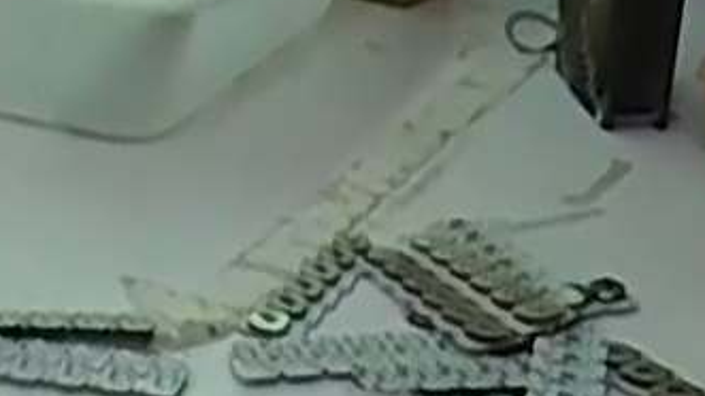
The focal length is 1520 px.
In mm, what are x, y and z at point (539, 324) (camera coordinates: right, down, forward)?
(78, 53, 632)

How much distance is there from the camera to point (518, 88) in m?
0.94

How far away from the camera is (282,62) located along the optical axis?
936mm

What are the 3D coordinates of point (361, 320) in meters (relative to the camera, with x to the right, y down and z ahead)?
(0.004, 0.053, 0.661)

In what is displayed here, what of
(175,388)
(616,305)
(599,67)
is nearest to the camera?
(175,388)

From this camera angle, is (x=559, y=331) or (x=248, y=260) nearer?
(x=559, y=331)

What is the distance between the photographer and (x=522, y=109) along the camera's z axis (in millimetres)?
918

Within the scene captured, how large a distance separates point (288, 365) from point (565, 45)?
385 mm

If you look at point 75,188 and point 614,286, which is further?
point 75,188

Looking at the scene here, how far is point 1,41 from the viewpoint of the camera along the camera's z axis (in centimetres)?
79.5

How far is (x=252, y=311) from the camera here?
661 mm

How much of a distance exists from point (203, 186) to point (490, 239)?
17.0cm

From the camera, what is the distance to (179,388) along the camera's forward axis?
23.61 inches

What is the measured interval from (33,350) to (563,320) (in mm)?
219

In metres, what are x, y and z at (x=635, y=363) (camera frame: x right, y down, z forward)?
(0.117, 0.068, 0.627)

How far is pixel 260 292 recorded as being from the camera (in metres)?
0.68

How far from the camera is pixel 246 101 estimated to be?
88.7 cm

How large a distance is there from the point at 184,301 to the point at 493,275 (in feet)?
0.46

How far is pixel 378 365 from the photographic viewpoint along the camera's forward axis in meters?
0.61

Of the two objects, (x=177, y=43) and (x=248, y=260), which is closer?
(x=248, y=260)

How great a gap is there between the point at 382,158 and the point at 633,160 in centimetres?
14.0

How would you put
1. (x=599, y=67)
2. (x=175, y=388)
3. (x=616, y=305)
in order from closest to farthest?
1. (x=175, y=388)
2. (x=616, y=305)
3. (x=599, y=67)
